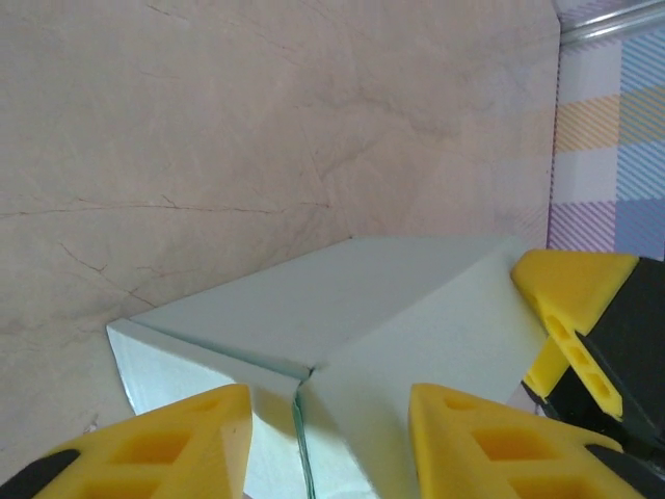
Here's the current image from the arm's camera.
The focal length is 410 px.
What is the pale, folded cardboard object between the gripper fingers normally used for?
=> It is a box, normally used for holding or packaging things.
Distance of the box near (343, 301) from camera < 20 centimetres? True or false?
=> true
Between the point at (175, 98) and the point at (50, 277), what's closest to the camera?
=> Pretty sure it's the point at (50, 277).
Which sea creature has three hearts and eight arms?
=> An octopus
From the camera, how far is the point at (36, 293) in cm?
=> 13.6 centimetres.
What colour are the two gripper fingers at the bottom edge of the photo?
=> The gripper fingers are yellow.
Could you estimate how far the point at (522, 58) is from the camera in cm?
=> 50.8 centimetres, roughly.
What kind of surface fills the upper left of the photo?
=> A beige, marble-look surface with dark veins
